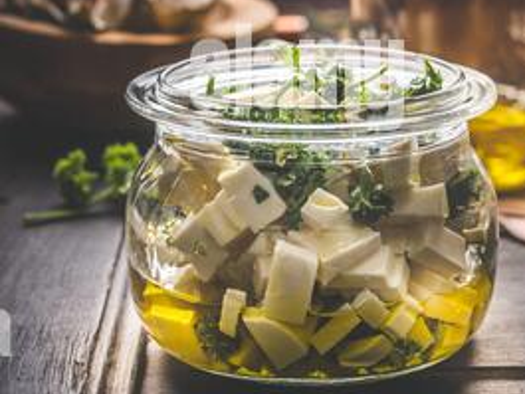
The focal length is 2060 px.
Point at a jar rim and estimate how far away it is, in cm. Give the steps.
Location: (268, 68)
Edges: (125, 96), (494, 96)
Span in the image = 494 - 125 = 369 px
Real span ≈ 11.1 cm
Distance = focal length * real span / span in the image = 2060 * 11.1 / 369 = 62.0 cm
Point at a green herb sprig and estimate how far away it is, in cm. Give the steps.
Location: (90, 183)
Edges: (26, 224), (139, 151)
Span in the image = sqrt((139 - 26)^2 + (224 - 151)^2) = 135 px
Real span ≈ 5.1 cm
Distance = focal length * real span / span in the image = 2060 * 5.1 / 135 = 77.8 cm
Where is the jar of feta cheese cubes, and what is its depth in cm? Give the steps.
Location: (310, 212)
Edges: (127, 212), (496, 212)
Span in the image = 496 - 127 = 369 px
Real span ≈ 10.7 cm
Distance = focal length * real span / span in the image = 2060 * 10.7 / 369 = 59.7 cm
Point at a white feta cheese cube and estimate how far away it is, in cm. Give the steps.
Location: (337, 246)
Edges: (294, 242), (379, 244)
Span in the image = sqrt((379 - 294)^2 + (244 - 242)^2) = 85 px
Real span ≈ 2.4 cm
Distance = focal length * real span / span in the image = 2060 * 2.4 / 85 = 58.2 cm
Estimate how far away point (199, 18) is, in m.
0.874
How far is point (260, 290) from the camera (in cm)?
58.6
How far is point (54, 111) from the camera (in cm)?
87.2
